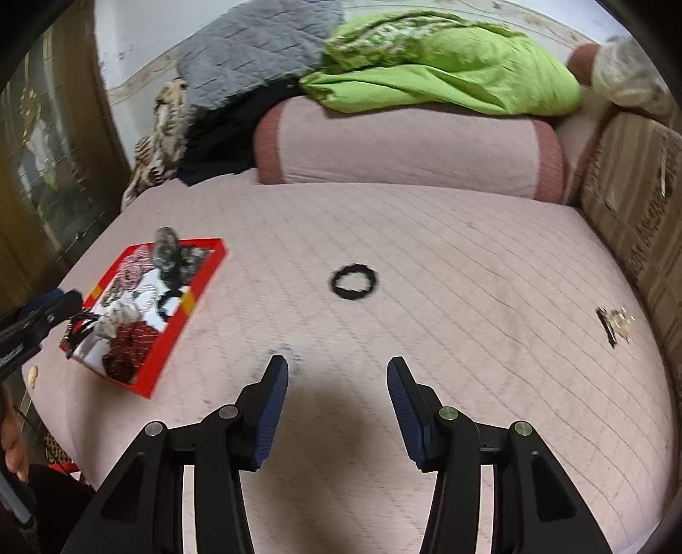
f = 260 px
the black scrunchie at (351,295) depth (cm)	31.6
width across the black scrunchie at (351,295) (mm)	59
